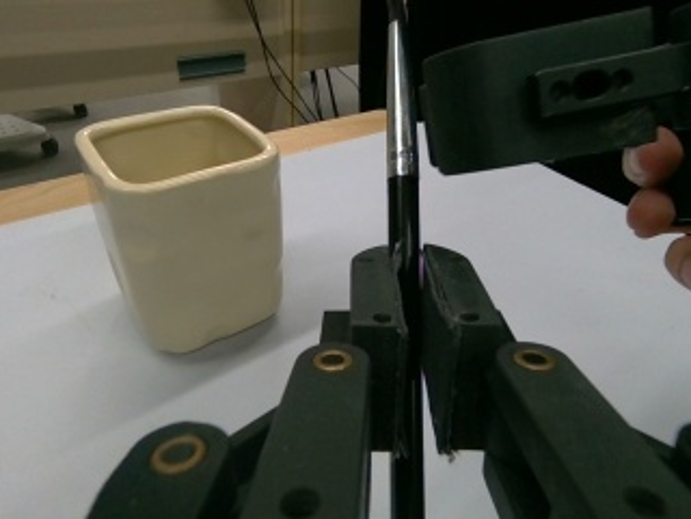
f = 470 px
camera to the spot at [527, 364] longer than camera to the spot at [644, 418]? (yes/no)
no
The spot at [530, 357] is how far from the camera in millimeters?
70 millimetres
How far is the spot at [281, 40] located from the spot at [42, 457] in millimeters?
1499 millimetres
the spot at [31, 457] or the spot at [281, 40] nearer to camera
the spot at [31, 457]
Compute the depth of the spot at [404, 236] in camera coordinates. Answer in millimeters.
91 millimetres
Depth reading at the spot at [42, 457] in millimeters?
212 millimetres
